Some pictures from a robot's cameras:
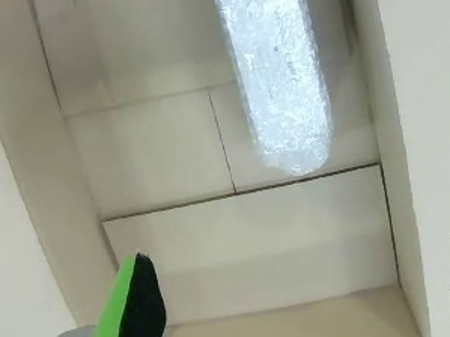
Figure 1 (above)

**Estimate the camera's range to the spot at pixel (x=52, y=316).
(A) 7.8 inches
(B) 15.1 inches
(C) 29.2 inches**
B

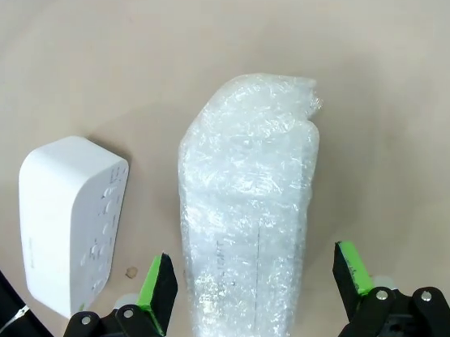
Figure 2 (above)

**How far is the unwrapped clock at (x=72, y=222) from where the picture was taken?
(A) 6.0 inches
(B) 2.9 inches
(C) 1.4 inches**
A

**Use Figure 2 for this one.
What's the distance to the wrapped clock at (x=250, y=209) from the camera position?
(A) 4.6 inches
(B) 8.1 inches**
A

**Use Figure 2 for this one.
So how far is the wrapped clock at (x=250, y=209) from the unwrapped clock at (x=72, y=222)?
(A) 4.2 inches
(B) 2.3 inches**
A

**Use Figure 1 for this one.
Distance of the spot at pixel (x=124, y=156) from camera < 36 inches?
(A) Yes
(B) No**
A

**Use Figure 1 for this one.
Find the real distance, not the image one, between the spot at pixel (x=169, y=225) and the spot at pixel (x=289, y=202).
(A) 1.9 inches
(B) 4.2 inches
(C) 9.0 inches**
B

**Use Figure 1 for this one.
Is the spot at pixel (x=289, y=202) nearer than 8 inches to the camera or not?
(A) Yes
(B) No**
B

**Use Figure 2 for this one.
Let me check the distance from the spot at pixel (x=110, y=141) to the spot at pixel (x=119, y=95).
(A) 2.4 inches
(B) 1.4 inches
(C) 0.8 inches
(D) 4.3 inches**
B

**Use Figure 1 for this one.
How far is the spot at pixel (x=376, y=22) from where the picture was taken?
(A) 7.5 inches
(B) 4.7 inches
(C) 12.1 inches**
C

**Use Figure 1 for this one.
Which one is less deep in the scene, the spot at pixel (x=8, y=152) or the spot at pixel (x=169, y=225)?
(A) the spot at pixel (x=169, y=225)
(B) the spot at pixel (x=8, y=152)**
B

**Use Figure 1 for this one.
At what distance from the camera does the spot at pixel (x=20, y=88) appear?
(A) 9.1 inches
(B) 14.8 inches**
B

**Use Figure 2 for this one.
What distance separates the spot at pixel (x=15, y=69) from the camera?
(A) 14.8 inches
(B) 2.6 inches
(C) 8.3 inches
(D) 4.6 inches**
C

